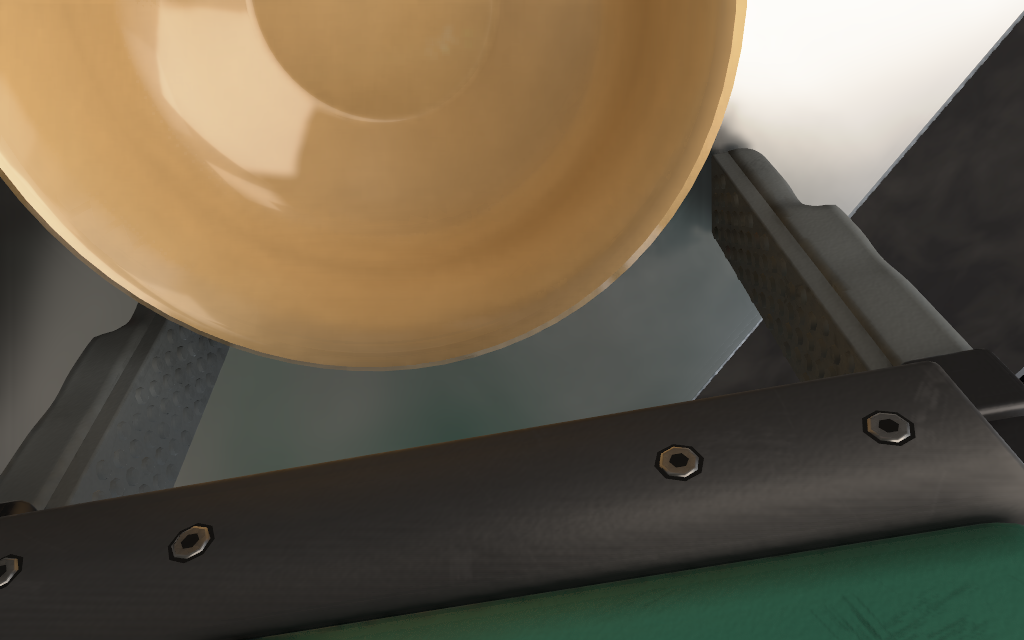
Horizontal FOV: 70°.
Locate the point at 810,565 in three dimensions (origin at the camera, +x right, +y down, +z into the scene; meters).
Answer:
(0.025, 0.021, 0.061)

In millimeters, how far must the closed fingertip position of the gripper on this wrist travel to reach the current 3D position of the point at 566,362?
44

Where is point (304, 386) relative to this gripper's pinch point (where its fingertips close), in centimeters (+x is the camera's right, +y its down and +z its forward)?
(-4.2, 3.5, 2.1)

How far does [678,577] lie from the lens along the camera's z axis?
63mm

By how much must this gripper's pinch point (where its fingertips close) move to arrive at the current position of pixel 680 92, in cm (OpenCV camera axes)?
(3.6, -1.6, -5.4)

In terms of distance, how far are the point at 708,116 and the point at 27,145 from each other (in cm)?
9.8

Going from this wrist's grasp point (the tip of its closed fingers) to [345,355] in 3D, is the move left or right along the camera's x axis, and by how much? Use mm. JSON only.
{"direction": "left", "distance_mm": 18}

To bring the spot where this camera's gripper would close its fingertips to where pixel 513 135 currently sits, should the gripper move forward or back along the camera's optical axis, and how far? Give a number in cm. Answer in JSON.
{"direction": "back", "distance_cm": 2.5}

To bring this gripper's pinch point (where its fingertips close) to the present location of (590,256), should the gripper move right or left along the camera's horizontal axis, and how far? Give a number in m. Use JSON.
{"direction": "right", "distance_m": 0.024}

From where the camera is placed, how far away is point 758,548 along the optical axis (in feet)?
0.210

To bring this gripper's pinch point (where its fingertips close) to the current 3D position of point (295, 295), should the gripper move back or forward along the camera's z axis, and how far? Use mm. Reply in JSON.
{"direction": "back", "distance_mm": 34}

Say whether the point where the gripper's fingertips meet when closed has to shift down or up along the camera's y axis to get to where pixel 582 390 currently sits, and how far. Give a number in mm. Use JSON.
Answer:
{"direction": "down", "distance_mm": 37}

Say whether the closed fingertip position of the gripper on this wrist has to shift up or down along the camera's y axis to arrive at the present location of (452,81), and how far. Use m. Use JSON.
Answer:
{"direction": "up", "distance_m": 0.027}

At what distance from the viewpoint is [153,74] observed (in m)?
0.125

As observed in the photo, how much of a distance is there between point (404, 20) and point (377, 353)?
0.199 feet

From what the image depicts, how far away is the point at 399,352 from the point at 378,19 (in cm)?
6.0

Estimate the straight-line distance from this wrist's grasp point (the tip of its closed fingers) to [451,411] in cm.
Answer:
5.1

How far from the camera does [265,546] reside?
2.86 inches

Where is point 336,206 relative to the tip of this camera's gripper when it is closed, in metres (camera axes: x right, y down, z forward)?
(-0.024, -0.004, -0.022)

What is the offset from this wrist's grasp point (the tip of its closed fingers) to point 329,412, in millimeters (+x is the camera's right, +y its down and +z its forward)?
(-37, 42, 26)
